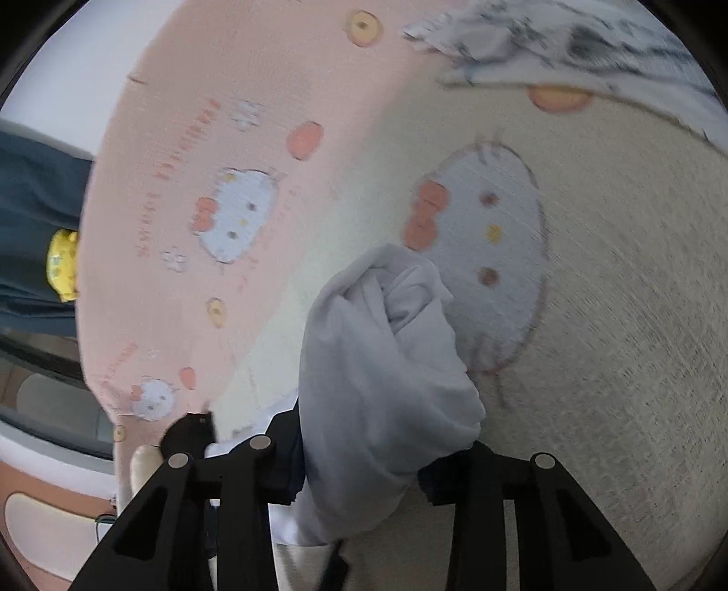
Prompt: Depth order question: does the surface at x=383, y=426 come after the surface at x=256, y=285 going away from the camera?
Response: Nope.

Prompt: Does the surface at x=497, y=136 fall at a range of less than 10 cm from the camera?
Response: Nope.

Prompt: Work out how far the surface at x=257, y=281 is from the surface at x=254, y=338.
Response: roughly 9.4 cm

